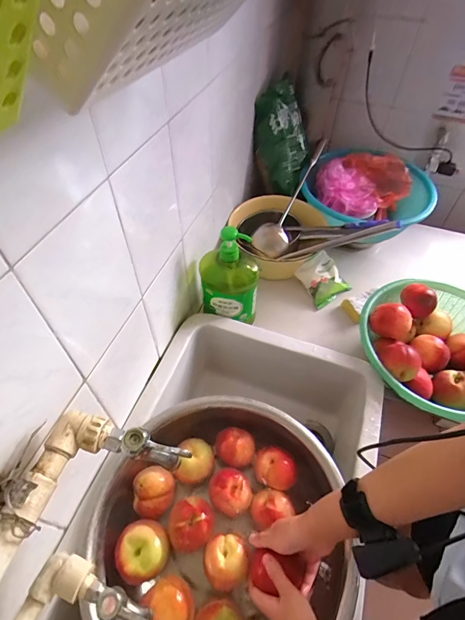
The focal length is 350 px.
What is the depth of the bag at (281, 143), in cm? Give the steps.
Edges: (267, 87), (291, 195)
True size ≈ 28.4 cm
Size in pixels = √((291 − 267)² + (195 − 87)²) = 111 px
Distance = focal length × true size ÷ size in pixels = 350 × 28.4 ÷ 111 = 89.5 cm
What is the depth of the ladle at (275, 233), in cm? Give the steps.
Edges: (326, 143), (252, 245)
True size ≈ 32.0 cm
Size in pixels = √((326 − 252)² + (245 − 143)²) = 126 px
Distance = focal length × true size ÷ size in pixels = 350 × 32.0 ÷ 126 = 88.9 cm
